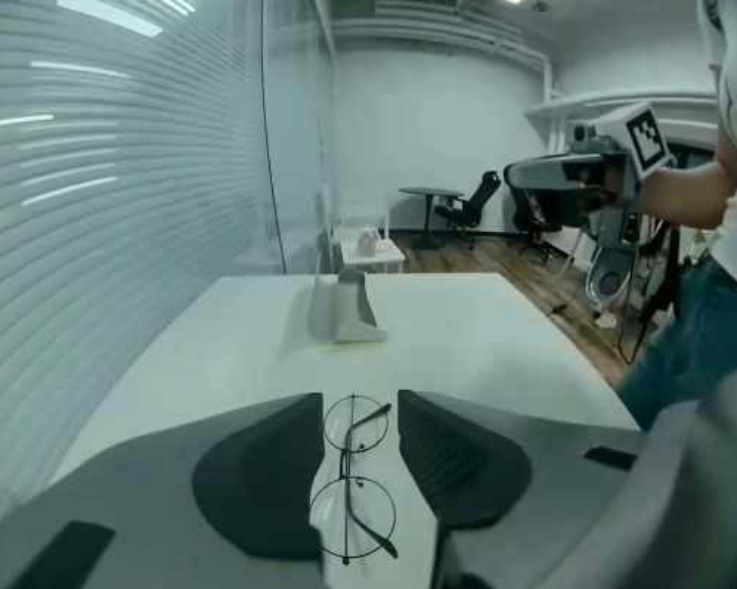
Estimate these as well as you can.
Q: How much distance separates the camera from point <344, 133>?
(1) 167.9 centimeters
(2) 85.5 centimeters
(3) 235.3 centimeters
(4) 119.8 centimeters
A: (3) 235.3 centimeters
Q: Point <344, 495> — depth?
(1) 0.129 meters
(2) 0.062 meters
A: (1) 0.129 meters
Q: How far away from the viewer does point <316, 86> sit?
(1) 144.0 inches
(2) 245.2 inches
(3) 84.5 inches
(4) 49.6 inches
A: (4) 49.6 inches
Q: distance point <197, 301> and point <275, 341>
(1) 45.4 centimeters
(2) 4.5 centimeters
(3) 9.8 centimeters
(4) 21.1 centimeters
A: (4) 21.1 centimeters
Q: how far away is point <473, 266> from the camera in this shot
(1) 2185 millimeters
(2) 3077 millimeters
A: (1) 2185 millimeters
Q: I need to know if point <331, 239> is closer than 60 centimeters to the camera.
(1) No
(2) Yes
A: (1) No
